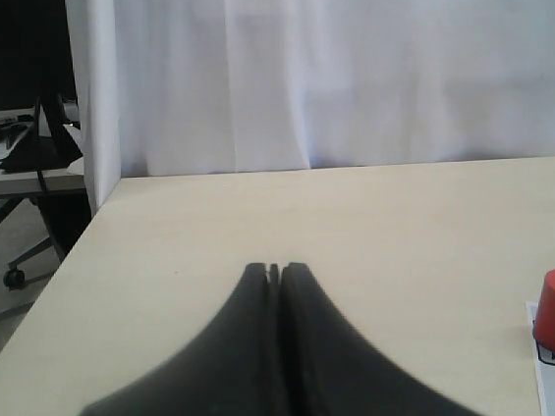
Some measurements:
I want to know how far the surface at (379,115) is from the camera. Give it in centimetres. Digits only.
66.3
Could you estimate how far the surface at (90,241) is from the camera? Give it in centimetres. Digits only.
57.9
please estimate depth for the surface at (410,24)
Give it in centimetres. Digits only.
60.7
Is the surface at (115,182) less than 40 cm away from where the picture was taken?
no
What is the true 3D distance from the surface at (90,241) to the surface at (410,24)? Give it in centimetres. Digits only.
47.6
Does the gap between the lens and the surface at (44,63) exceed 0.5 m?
yes
